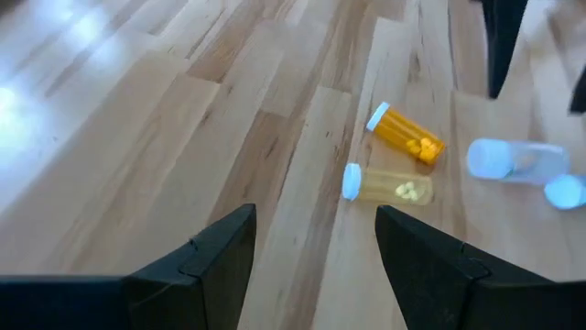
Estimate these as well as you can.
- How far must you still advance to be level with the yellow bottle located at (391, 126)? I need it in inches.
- 5.9in.
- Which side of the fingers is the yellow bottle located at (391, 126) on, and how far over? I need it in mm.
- Right 70mm.
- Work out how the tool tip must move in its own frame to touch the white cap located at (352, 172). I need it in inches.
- Right 1.2in, then down 0.8in, then forward 4.1in.
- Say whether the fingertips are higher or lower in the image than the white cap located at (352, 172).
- Lower.
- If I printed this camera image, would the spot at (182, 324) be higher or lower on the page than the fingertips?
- Lower.
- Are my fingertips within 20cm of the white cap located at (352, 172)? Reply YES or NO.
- YES.
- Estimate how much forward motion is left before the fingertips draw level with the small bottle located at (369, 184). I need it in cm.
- 11.7cm.
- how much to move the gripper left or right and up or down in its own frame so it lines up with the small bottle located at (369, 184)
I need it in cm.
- Right 4.8cm, then down 3.6cm.
